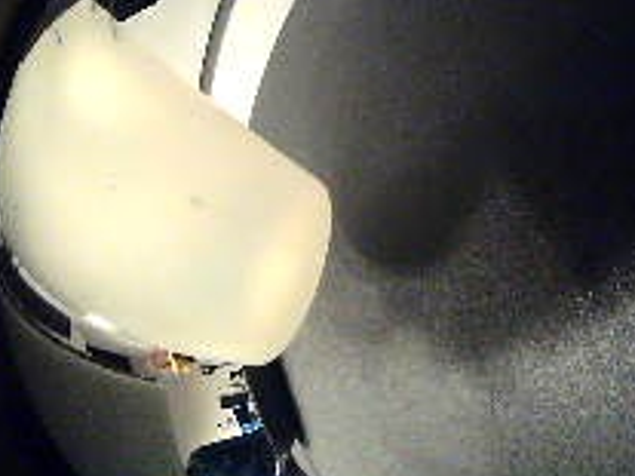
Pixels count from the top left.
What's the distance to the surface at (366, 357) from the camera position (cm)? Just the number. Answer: 10.6
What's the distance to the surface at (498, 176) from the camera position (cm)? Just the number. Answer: 4.7
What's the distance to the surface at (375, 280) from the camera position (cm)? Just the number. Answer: 9.7
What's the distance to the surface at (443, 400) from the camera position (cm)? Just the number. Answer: 6.4
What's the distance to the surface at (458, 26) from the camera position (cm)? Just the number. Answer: 5.4
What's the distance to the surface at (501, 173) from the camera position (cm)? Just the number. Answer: 4.6
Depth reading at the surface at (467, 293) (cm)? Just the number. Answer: 5.6
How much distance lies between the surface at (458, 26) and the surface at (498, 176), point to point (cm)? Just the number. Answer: 6.4
